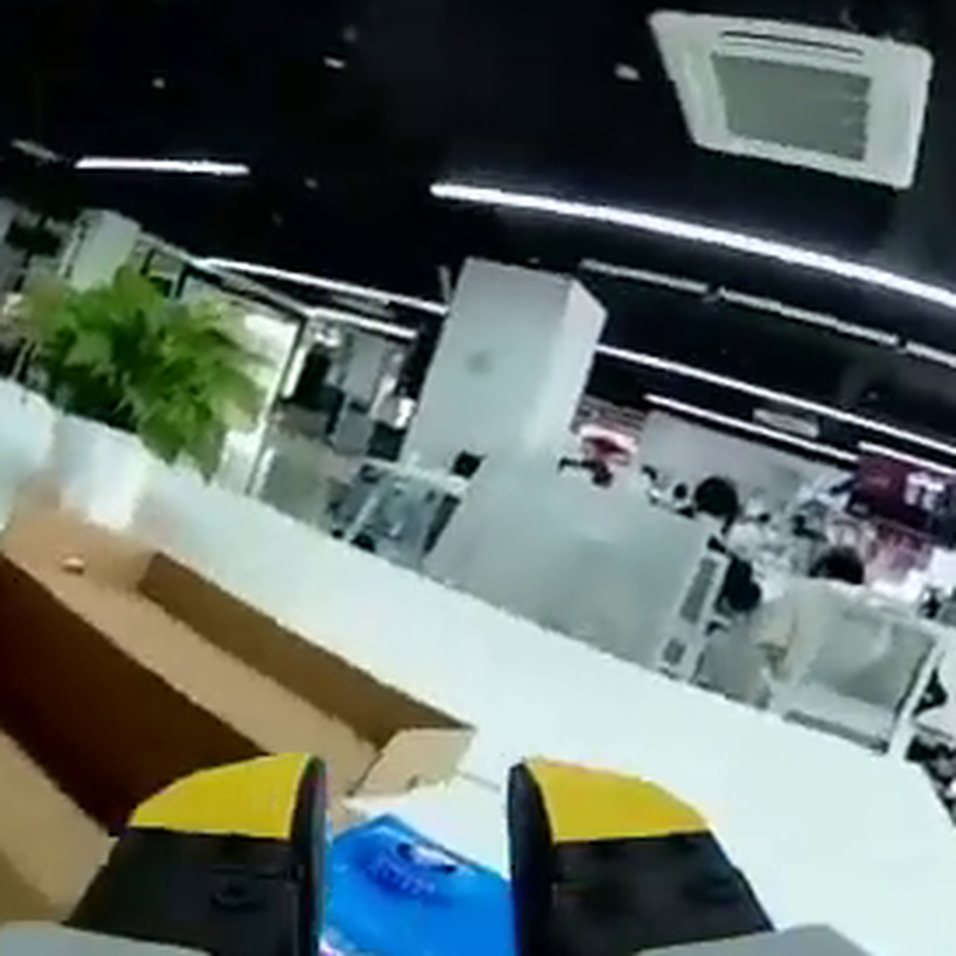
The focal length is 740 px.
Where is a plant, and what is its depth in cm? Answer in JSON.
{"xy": [134, 362], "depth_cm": 87.6}
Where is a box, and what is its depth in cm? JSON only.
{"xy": [8, 695], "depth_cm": 40.2}
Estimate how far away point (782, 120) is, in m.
2.32
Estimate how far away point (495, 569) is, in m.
1.27
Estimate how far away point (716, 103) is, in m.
2.42
